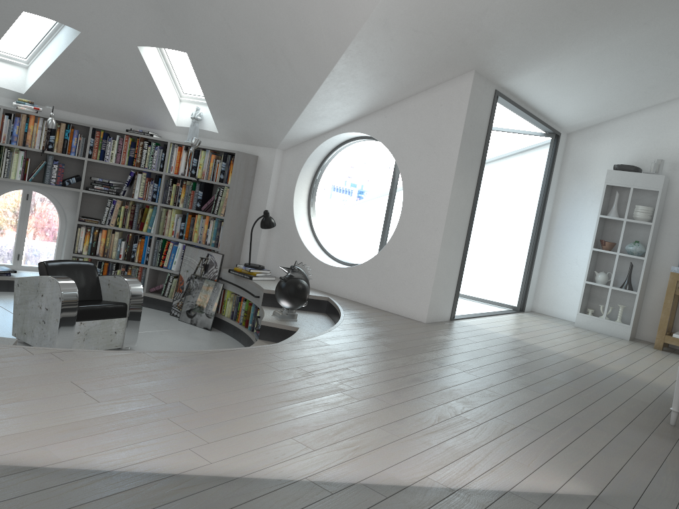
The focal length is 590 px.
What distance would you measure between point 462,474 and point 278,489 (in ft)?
2.68

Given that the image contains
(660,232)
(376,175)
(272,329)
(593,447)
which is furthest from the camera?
(376,175)

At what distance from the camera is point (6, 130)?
6409 millimetres

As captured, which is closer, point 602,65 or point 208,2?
point 208,2

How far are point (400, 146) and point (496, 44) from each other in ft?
4.50

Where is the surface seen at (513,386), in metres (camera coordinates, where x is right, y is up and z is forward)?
(1.17, -1.00, 3.95)

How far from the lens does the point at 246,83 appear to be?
599 centimetres

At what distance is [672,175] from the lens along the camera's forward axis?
282 inches

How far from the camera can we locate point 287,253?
268 inches

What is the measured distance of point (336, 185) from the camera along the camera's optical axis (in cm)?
3686

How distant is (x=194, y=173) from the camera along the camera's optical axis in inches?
277

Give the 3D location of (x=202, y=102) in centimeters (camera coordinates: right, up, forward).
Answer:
(-167, 164, 715)

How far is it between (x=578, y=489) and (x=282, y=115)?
4650mm

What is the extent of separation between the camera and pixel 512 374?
4281mm

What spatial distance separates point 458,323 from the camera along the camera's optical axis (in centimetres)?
603

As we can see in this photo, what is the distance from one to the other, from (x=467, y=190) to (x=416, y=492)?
4.07 m

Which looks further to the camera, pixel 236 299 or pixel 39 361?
pixel 236 299

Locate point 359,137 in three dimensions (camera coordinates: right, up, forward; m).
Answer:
(0.22, 1.12, 6.62)

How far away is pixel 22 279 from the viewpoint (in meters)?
5.07

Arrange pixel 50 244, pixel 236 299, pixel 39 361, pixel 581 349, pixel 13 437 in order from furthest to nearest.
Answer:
pixel 50 244
pixel 236 299
pixel 581 349
pixel 39 361
pixel 13 437

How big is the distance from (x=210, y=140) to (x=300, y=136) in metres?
1.39

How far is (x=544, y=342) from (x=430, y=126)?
2.42 m

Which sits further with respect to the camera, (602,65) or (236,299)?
(236,299)
